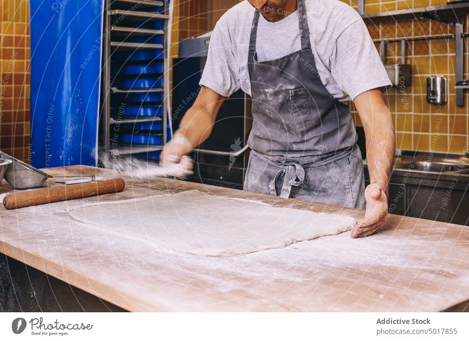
From the raw dough seen at (210, 223) to the wooden rolling pin seen at (62, 193) it is 57 cm.
Measured along its longest side, the wooden rolling pin is about 37 cm.
Measured from the camera, the raw dough is 217 cm away.
The wooden rolling pin is at a depth of 249 cm.
